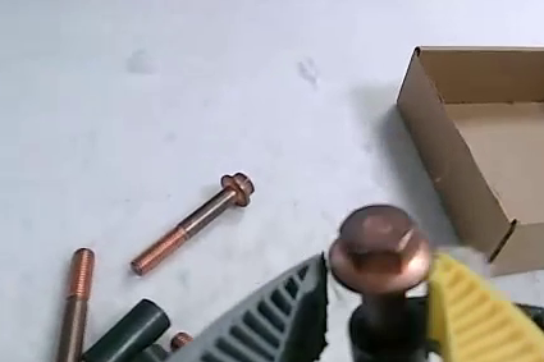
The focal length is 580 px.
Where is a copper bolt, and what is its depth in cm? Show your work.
Location: (237, 187)
Endpoints: (146, 273), (247, 178)
Size in pixels = sqrt((247 - 146)^2 + (273 - 178)^2) = 139 px
Actual size ≈ 6.4 cm
Distance from the camera = focal length * actual size / size in pixels = 580 * 6.4 / 139 = 26.7 cm
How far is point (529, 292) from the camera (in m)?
0.31
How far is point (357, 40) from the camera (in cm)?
39.8
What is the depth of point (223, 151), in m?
0.31
